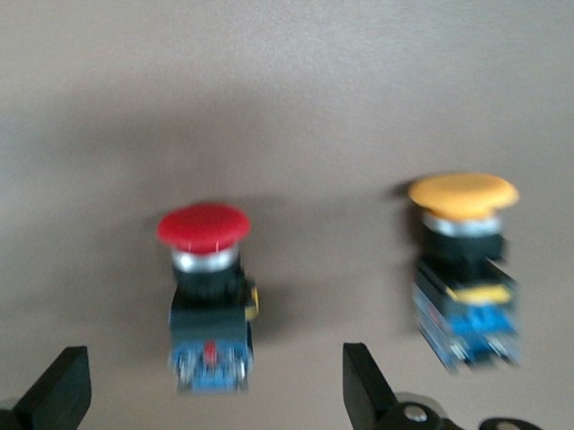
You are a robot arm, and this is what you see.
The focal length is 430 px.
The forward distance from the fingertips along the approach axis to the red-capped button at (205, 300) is 2 centimetres.
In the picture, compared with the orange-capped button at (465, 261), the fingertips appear lower.
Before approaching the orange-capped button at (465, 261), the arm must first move 10 centimetres to the right and 3 centimetres up.
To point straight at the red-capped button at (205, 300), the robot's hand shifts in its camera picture up.
